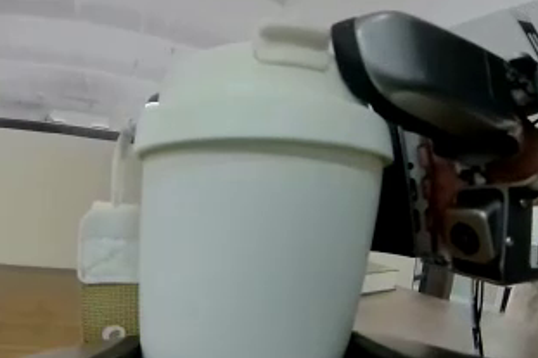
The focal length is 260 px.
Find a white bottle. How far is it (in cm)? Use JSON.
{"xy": [256, 293], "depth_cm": 5.4}
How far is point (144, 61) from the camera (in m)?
4.13
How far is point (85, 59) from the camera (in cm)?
389.2
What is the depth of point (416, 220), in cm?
14.0
